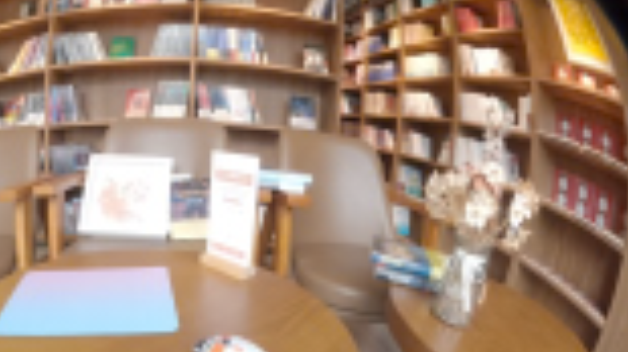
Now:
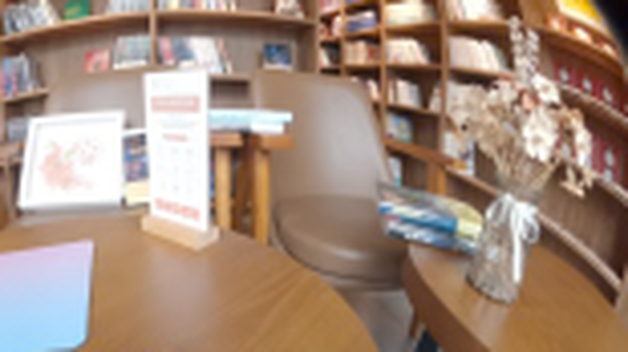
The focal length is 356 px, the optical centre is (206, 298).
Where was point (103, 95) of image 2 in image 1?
[154, 141]
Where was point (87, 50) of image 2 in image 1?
[129, 87]
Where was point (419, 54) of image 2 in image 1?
[432, 107]
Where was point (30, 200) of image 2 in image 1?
[88, 226]
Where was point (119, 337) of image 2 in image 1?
[199, 328]
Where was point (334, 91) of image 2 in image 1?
[349, 151]
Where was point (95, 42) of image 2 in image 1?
[137, 81]
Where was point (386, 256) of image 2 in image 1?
[376, 294]
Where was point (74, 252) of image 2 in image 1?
[156, 274]
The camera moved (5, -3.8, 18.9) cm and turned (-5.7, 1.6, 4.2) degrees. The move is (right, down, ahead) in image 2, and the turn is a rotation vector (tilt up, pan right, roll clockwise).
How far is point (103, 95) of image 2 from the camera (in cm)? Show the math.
Match in image 1: (154, 141)
Lens distortion: too large to triangulate
Depth ≈ 90.1 cm
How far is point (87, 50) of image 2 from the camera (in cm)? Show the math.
Match in image 1: (129, 87)
Lens distortion: too large to triangulate
Depth ≈ 162.2 cm
